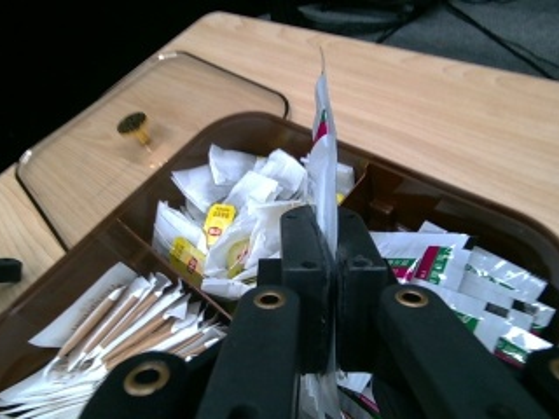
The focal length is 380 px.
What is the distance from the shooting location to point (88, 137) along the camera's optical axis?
43.6 cm

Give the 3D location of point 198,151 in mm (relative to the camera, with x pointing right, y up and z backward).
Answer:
(-61, 44, -288)

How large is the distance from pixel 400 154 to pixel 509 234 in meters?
0.127

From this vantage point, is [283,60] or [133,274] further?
[283,60]

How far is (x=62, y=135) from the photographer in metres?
0.452

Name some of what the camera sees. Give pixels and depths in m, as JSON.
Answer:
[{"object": "tray", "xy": [528, 236], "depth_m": 0.184}]

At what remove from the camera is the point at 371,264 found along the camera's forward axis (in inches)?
2.98

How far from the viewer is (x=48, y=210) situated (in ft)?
1.243

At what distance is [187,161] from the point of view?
0.285 m

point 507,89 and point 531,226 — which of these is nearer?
point 531,226

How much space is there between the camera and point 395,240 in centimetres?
22.8

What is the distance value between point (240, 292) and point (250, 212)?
50 mm

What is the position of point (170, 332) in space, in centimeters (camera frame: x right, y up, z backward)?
(-6.2, -7.0, -21.8)

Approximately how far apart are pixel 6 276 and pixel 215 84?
0.277 metres

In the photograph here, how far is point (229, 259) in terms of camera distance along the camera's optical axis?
0.232 meters

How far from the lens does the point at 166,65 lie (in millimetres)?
487

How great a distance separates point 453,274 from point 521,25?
153.6 cm

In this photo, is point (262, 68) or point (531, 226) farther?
point (262, 68)
